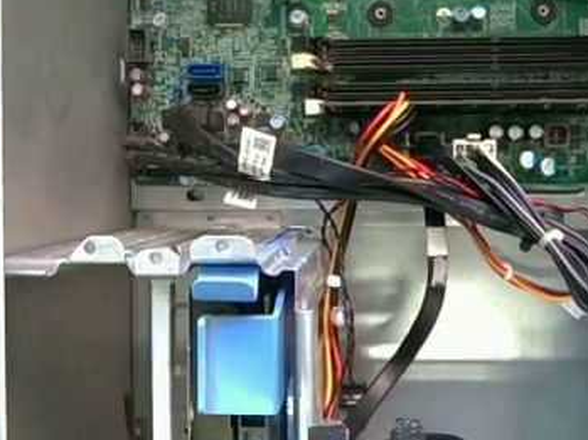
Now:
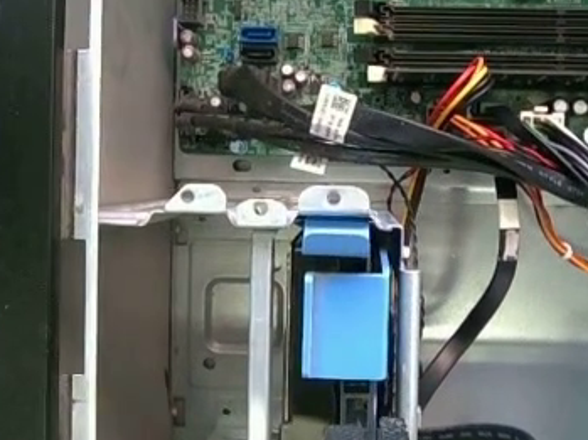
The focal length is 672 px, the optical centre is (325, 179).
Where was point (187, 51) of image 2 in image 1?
[136, 89]
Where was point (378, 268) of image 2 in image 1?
[270, 310]
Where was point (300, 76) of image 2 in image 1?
[244, 110]
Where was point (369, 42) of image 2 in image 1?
[308, 76]
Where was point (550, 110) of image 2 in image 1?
[483, 137]
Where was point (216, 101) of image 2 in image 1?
[165, 137]
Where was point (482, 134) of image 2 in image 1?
[409, 165]
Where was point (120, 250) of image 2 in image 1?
[65, 285]
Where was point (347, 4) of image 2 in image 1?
[289, 38]
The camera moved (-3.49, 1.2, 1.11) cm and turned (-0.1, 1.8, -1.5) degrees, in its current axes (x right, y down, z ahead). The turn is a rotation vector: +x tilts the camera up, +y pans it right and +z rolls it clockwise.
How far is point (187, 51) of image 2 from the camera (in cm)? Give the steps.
Match in image 1: (136, 89)
Lens distortion: small
With the camera's turn undone = (136, 89) rotated by (0.1, -1.8, 1.5) degrees = (115, 82)
Parallax in x = 115 - 187 = -72 px
Pixels from centre = 115 - 325 = -210 px
Depth = (focal length × move right - pixels from centre × move ahead) / parallax = (672 × (-3.49) - (-210) × 1.11) / (-72) = (-2345.28 - (-233.1)) / (-72) = -2112.18 / (-72) = 29.3 cm
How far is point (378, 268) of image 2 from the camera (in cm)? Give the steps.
Match in image 1: (270, 310)
Lens distortion: small
With the camera's turn undone = (270, 310) rotated by (0.1, -1.8, 1.5) degrees = (245, 307)
Parallax in x = 245 - 378 = -133 px
Pixels from centre = 245 - 325 = -80 px
Depth = (focal length × move right - pixels from centre × move ahead) / parallax = (672 × (-3.49) - (-80) × 1.11) / (-133) = (-2345.28 - (-88.8)) / (-133) = -2256.48 / (-133) = 17.0 cm
